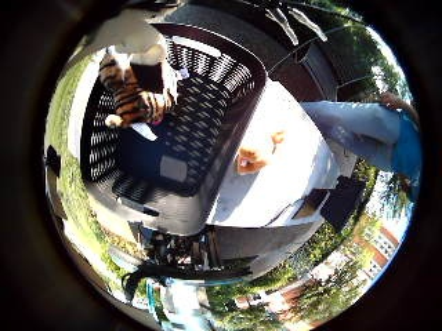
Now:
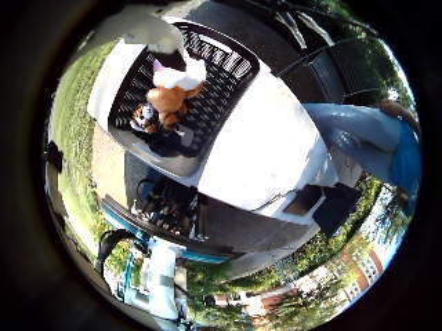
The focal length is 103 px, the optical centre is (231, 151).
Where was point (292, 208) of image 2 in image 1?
[300, 213]
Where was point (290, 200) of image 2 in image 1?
[299, 207]
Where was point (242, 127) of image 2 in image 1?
hidden
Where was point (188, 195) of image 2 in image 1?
hidden
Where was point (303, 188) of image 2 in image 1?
[309, 192]
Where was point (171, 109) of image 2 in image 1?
moved
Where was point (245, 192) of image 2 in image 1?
[253, 213]
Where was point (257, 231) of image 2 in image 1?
[266, 233]
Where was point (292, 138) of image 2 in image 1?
[297, 148]
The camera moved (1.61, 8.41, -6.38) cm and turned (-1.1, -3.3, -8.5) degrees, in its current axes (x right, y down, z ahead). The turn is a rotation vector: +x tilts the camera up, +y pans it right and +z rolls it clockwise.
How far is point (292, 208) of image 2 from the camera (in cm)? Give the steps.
In image 1: (300, 213)
Lens distortion: too large to triangulate
Depth by eye ≈ 58.6 cm
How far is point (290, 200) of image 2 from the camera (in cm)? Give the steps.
In image 1: (299, 207)
Lens distortion: too large to triangulate
Depth by eye ≈ 57.4 cm
